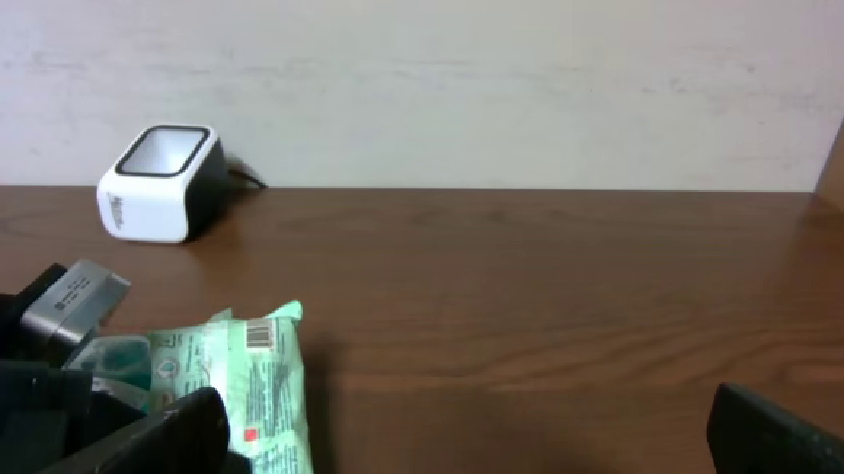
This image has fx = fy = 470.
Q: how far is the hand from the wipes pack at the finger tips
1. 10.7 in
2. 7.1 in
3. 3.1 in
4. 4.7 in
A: 2.
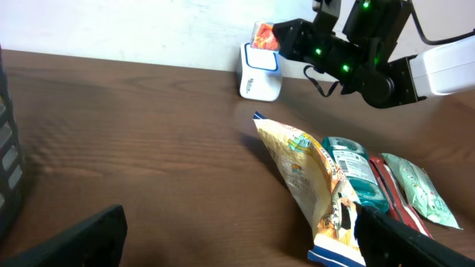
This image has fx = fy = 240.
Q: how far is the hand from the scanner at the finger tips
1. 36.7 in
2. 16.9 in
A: 2.
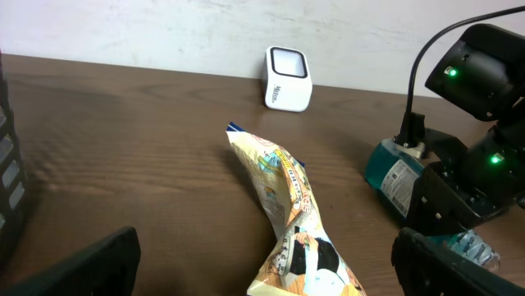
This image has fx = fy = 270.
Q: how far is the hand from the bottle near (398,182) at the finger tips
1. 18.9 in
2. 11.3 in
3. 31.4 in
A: 2.
